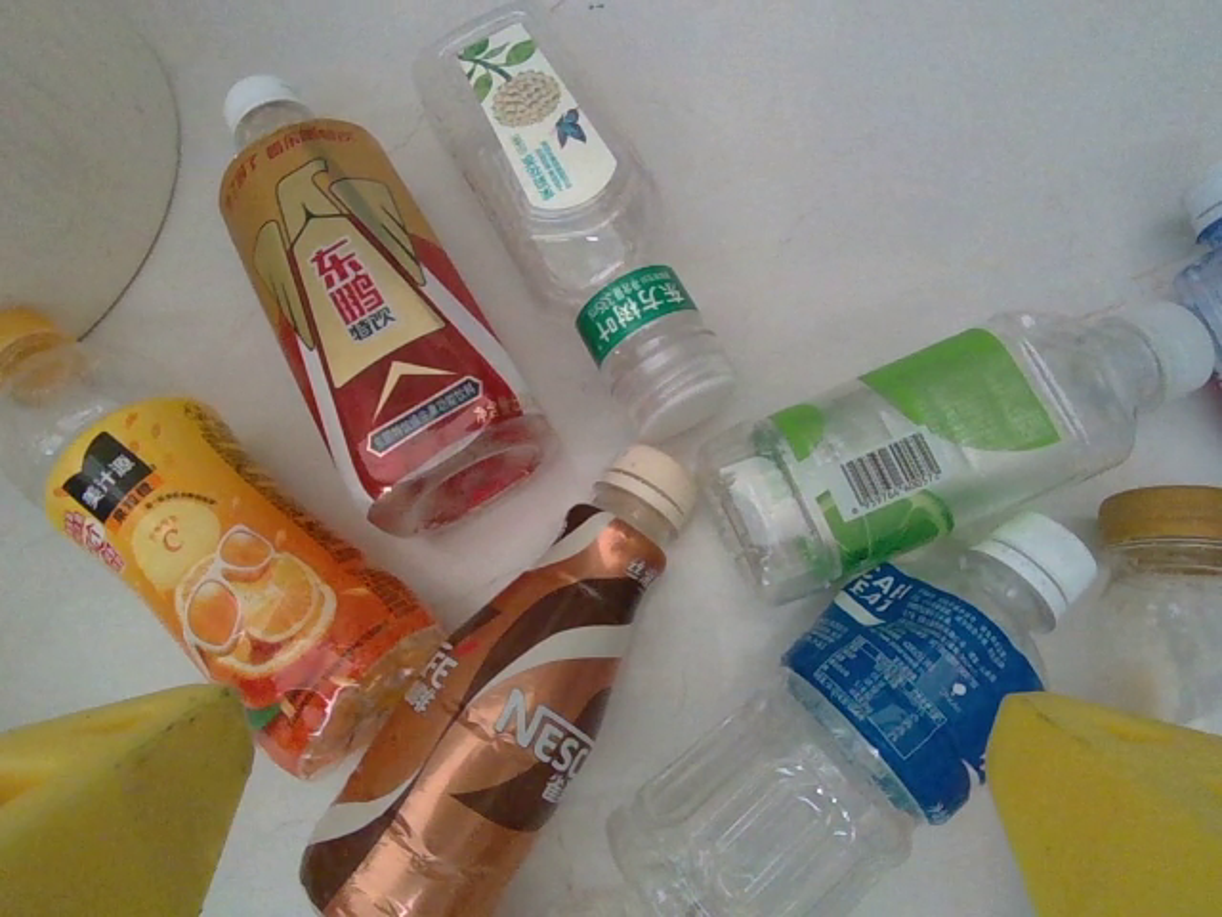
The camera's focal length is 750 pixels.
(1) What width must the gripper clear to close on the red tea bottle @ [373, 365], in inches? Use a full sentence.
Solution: The width of the red tea bottle @ [373, 365] is 2.4in.
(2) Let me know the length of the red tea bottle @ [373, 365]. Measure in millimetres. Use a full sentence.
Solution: From one end to the other, the red tea bottle @ [373, 365] is roughly 187mm.
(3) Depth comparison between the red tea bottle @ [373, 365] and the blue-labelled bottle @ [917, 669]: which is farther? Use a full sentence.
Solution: Out of the red tea bottle @ [373, 365] and the blue-labelled bottle @ [917, 669], the one further from the camera is the red tea bottle.
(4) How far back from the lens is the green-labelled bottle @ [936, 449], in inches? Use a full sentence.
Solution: The green-labelled bottle @ [936, 449] is at a depth of 8.4in.
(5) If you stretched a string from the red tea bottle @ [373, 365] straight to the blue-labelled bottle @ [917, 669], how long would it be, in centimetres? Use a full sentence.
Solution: Between the red tea bottle @ [373, 365] and the blue-labelled bottle @ [917, 669], the distance is 17.6cm.
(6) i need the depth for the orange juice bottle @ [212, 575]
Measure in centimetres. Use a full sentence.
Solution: The depth of the orange juice bottle @ [212, 575] is 22.2cm.
